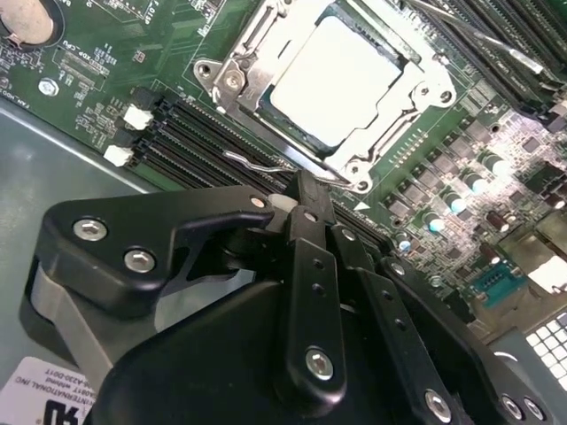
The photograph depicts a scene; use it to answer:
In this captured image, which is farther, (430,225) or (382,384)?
(430,225)

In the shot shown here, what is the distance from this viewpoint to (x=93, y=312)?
69 millimetres

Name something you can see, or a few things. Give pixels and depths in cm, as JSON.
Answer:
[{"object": "cpu", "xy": [341, 80], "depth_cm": 15.0}]

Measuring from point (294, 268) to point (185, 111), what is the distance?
0.10 metres

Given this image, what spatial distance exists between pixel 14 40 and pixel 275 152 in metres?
0.12

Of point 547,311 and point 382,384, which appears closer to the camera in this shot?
point 382,384

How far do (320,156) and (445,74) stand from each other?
6.6 cm

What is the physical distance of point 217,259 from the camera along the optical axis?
0.367 feet

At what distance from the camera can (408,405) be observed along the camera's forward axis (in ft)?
0.21

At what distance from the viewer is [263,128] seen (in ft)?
0.55

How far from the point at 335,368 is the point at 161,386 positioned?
3.1 centimetres

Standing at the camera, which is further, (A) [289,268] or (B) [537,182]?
(B) [537,182]

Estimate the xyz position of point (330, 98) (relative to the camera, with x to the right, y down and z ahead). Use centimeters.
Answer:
(2.1, -4.9, 15.3)

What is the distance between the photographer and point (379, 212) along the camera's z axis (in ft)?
0.63

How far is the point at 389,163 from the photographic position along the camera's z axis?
17.8 cm

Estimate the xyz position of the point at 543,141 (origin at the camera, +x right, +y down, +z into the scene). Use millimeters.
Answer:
(131, -35, 174)

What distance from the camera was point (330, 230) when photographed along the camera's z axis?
0.13 metres

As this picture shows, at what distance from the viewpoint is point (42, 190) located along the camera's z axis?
0.568ft
